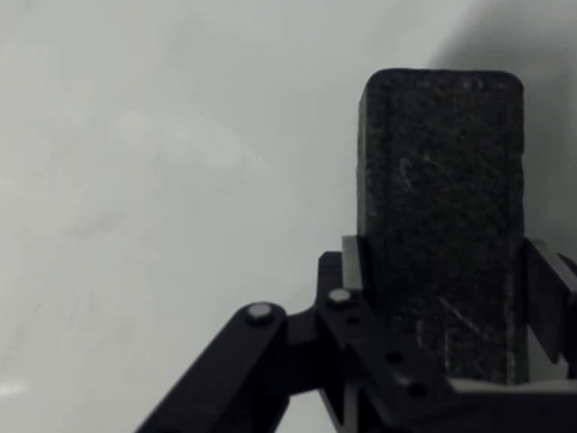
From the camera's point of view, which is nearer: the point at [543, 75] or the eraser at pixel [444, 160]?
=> eraser at pixel [444, 160]
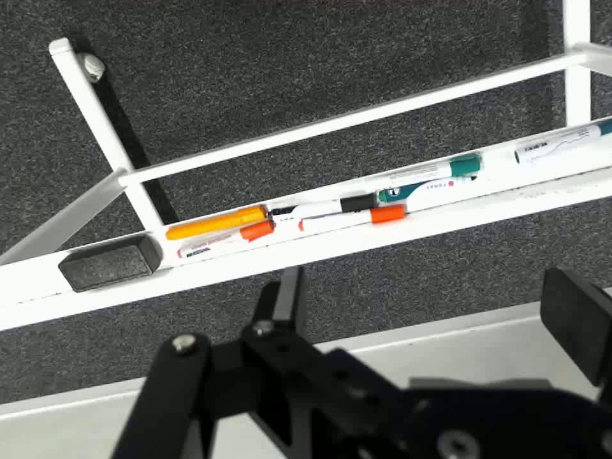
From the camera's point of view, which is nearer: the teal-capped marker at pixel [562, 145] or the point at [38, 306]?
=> teal-capped marker at pixel [562, 145]
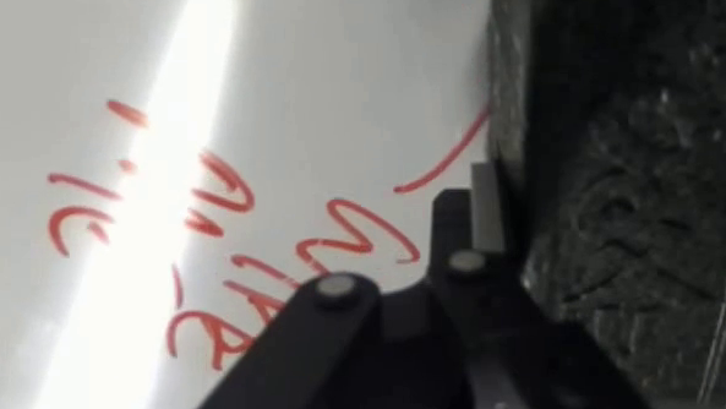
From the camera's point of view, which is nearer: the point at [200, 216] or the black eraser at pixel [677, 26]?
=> black eraser at pixel [677, 26]
